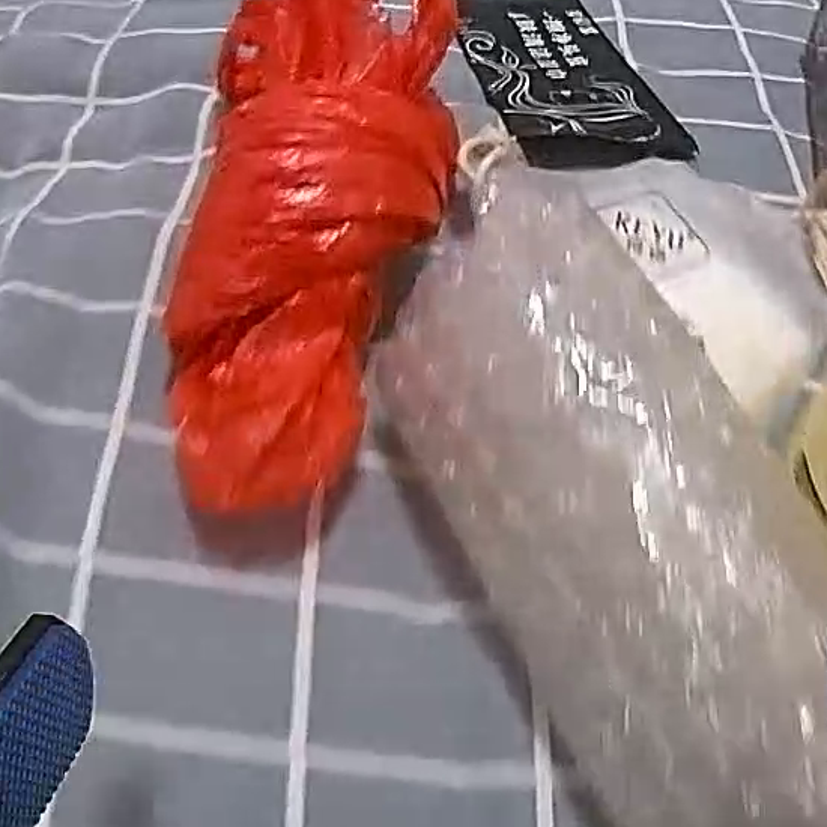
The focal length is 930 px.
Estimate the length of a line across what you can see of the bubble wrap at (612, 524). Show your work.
Actual size ≈ 6.4 cm
Opposite edges: (484, 601), (768, 431)
Apparent size = √((768 - 484)² + (601 - 431)²) = 331 px
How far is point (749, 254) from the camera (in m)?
0.23
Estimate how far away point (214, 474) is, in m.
0.18
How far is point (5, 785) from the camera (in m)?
0.08
